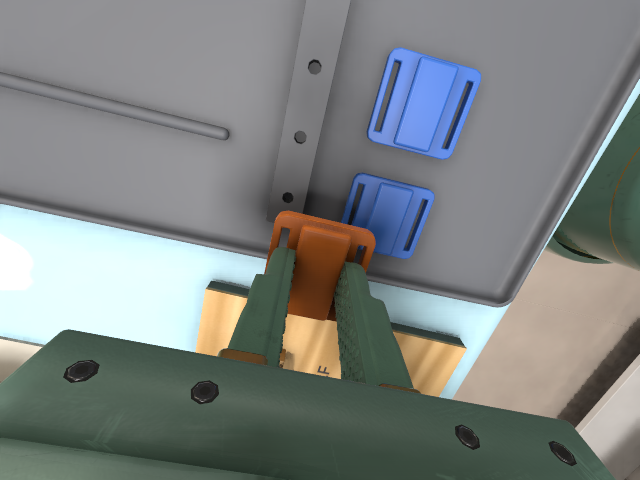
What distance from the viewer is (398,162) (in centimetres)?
20.7

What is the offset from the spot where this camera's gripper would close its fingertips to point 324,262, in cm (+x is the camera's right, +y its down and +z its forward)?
(0.4, -0.5, -0.7)

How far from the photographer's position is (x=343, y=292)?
0.132m

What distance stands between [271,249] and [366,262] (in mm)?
47

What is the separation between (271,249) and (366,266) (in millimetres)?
48

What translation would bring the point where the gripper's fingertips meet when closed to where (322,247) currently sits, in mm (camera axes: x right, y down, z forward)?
(3, -13, -10)

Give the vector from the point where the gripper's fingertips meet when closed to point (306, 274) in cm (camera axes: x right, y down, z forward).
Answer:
(-0.4, 0.1, -0.4)

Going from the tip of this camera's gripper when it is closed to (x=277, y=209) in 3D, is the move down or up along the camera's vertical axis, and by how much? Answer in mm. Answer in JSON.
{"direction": "up", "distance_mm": 37}

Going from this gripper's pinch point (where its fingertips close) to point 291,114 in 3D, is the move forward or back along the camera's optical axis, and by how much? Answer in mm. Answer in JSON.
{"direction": "forward", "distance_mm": 34}

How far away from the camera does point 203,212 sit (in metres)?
0.219

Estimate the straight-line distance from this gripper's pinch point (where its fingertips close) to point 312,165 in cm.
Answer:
7.9

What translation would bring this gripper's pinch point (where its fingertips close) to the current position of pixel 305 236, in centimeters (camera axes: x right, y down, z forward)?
(-0.4, -1.8, -1.2)

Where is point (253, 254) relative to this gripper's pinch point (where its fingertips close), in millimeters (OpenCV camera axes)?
(-46, -6, 69)

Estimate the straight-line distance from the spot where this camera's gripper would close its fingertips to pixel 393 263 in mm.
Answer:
103

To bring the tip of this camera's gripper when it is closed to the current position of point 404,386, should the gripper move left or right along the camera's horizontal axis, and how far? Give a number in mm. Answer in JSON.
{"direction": "right", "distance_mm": 25}

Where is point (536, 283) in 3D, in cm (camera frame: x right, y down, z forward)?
(81.7, 16.4, 114.3)

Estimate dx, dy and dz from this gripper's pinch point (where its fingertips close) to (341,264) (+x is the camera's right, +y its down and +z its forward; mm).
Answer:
(13, -4, -6)

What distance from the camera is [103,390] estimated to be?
0.049 metres

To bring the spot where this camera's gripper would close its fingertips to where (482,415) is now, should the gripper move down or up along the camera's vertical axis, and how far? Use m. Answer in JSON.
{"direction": "down", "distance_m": 0.021}

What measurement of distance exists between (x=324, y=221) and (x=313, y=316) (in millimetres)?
50
